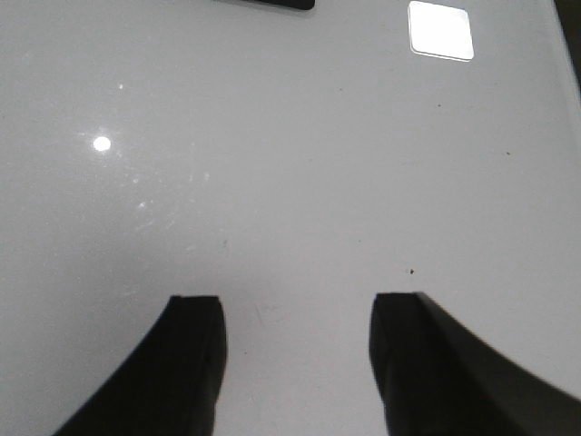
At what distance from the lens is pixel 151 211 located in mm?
342

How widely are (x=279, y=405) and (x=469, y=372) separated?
9.83 inches

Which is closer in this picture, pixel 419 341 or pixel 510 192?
pixel 419 341

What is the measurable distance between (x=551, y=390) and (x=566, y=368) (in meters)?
0.336

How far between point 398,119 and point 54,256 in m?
0.309

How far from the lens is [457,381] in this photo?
0.264 ft

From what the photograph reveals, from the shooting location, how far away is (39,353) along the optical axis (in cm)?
29.1

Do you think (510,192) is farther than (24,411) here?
Yes

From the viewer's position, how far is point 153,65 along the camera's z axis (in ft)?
1.299

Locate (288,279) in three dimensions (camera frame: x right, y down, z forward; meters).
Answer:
(0.000, 0.054, 0.339)

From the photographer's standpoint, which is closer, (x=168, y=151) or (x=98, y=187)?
(x=98, y=187)

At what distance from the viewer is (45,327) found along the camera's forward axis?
29.8cm

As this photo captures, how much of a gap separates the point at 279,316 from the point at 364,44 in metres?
0.284

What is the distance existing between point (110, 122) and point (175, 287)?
14.9cm

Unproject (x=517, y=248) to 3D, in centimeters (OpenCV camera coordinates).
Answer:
(19.6, 3.5, 38.4)

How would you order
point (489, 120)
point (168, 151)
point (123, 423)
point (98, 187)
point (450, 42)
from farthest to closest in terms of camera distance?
point (450, 42) → point (489, 120) → point (168, 151) → point (98, 187) → point (123, 423)

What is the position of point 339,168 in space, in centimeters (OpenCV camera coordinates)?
(4.4, -3.4, 38.6)

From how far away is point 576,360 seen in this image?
35.2 centimetres

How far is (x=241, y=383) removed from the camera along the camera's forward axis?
30.4 cm

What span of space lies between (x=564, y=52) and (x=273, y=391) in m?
0.469

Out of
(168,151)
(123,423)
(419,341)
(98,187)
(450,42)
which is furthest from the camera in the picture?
(450,42)

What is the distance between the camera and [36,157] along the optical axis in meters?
0.344

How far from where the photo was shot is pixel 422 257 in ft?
1.198
